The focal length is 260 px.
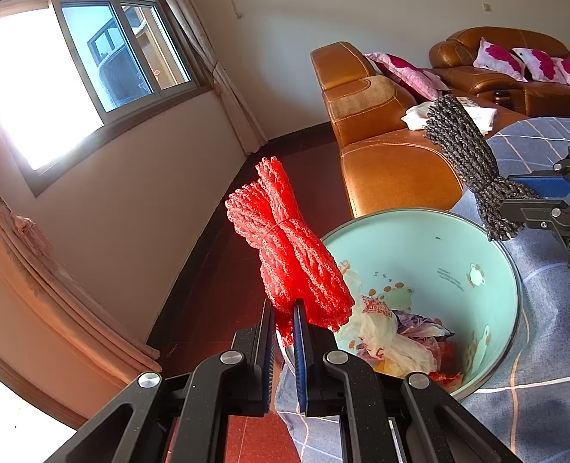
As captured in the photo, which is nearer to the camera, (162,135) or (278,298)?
(278,298)

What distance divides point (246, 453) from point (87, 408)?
560 mm

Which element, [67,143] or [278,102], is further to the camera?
[278,102]

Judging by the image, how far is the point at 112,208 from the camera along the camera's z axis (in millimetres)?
957

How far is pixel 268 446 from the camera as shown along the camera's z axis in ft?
1.909

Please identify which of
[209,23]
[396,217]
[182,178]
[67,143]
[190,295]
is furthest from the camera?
[209,23]

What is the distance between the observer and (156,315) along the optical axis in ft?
3.492

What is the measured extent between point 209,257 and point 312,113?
1.742 meters

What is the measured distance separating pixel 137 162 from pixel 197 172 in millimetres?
522

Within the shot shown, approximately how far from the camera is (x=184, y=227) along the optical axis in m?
1.418

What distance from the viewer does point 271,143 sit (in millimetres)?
2556

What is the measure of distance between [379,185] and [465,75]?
1.571 m

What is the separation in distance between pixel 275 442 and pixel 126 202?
110.9 centimetres

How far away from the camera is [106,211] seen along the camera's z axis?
92.0 centimetres

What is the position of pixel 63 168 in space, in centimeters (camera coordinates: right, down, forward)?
(-84.2, -25.1, 72.3)

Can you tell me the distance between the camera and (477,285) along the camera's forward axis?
22.7 centimetres

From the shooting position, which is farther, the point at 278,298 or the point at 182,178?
the point at 182,178

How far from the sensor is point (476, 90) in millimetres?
1243

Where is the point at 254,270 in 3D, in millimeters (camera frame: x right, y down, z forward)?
(-151, 188, 1282)

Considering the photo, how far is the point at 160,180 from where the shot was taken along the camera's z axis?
1.291 m

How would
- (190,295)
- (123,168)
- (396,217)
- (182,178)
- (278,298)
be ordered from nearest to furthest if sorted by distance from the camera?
(278,298)
(396,217)
(123,168)
(190,295)
(182,178)

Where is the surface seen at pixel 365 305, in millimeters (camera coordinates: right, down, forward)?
(90, 82, 277)

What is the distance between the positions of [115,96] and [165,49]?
0.935 m
